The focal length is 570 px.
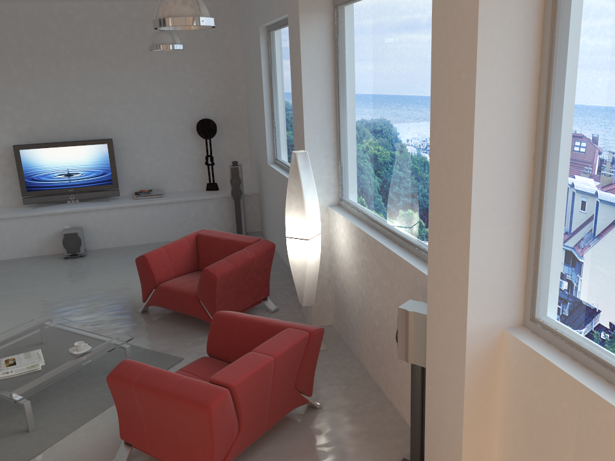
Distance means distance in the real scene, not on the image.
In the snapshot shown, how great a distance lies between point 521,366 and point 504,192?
0.80 m

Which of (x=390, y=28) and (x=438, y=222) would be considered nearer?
(x=438, y=222)

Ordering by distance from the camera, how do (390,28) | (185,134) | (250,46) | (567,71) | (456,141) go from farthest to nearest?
(185,134) > (250,46) > (390,28) > (456,141) > (567,71)

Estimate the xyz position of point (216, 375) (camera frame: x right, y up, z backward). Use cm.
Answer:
(-53, -85, -334)

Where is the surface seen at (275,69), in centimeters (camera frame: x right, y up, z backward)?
(-41, 208, -739)

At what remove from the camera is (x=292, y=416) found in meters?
4.16

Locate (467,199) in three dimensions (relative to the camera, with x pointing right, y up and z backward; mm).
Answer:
(708, 135, -2526)

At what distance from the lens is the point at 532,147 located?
2.51 m

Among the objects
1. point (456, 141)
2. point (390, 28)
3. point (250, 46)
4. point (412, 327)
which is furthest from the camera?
point (250, 46)

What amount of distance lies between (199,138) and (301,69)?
444cm

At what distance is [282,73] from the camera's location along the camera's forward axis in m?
7.04

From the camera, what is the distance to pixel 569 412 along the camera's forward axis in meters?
2.33

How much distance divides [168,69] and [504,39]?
7178 mm

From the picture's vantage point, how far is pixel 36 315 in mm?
6163

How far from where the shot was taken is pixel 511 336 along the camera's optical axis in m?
2.67

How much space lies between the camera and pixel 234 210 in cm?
857

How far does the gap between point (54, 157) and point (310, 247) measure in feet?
17.2

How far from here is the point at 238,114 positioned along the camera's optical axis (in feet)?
30.0

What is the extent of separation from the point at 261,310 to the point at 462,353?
3.55m

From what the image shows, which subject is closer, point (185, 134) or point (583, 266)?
point (583, 266)

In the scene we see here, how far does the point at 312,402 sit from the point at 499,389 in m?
1.72

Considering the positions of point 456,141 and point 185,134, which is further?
point 185,134

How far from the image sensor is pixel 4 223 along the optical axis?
317 inches
